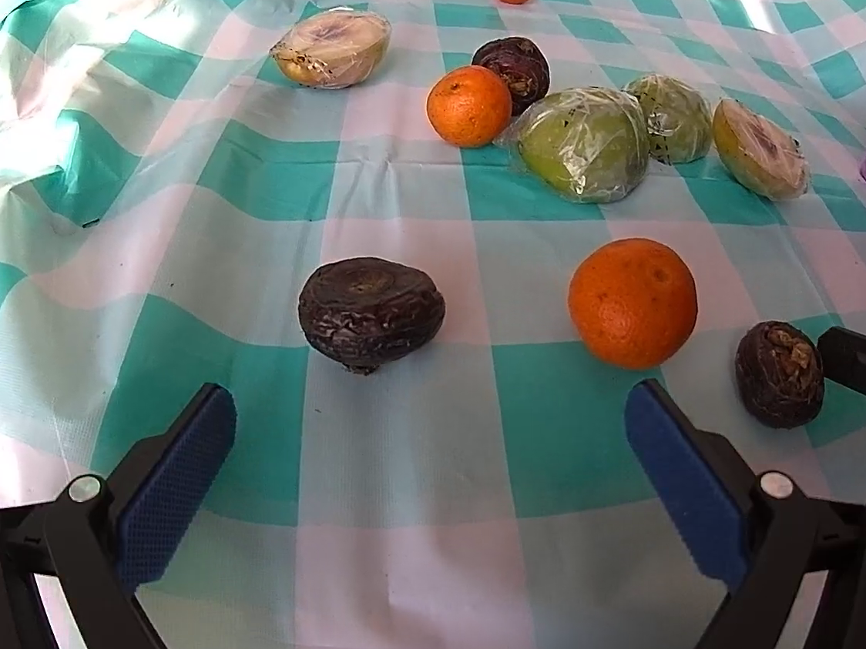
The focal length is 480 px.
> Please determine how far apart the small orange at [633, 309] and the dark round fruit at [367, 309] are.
7.2 cm
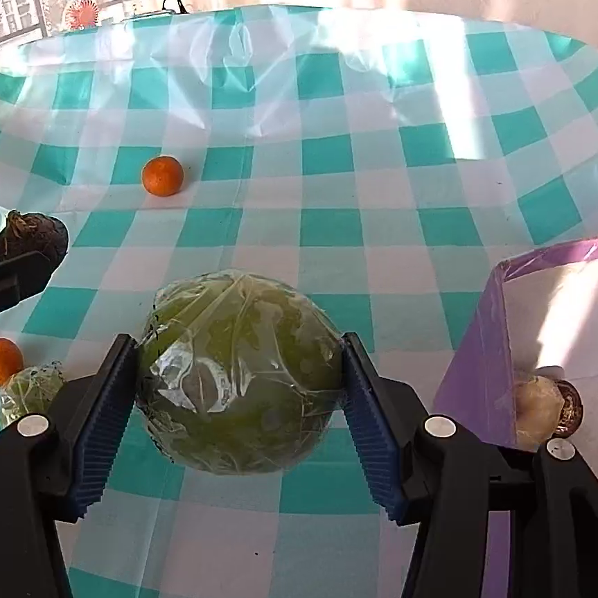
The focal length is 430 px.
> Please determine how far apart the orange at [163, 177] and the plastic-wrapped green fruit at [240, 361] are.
36.6 cm
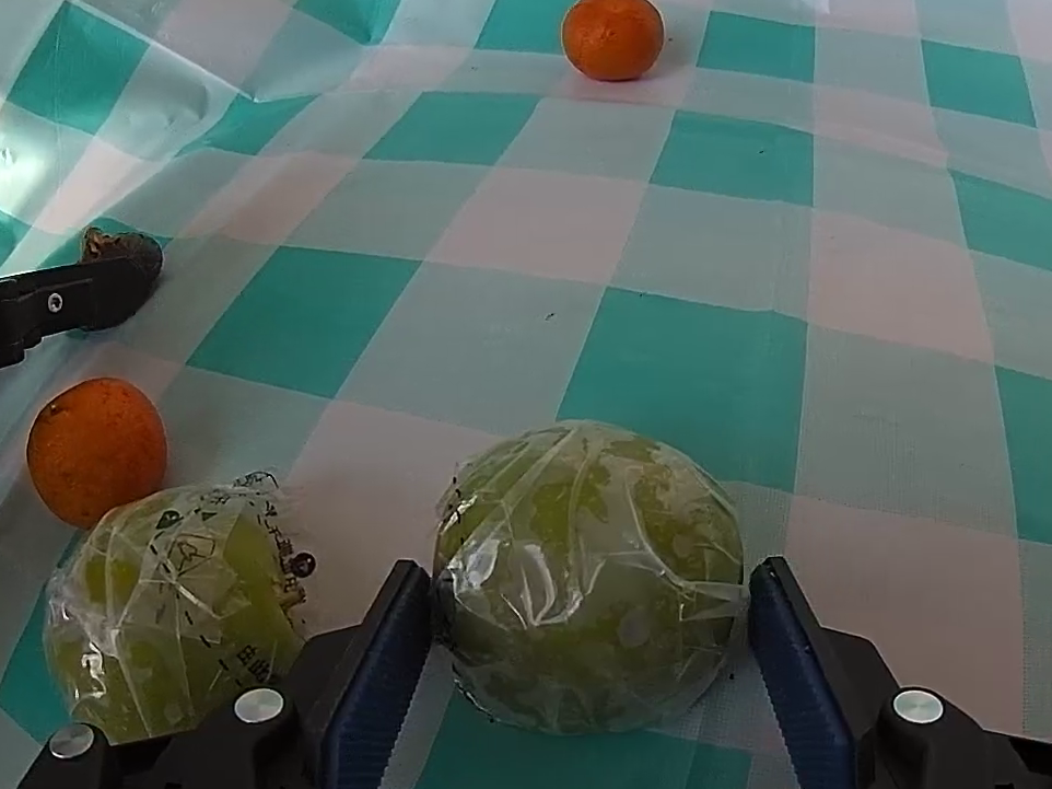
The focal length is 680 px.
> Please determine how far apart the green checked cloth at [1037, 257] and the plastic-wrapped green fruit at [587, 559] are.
20.0 cm
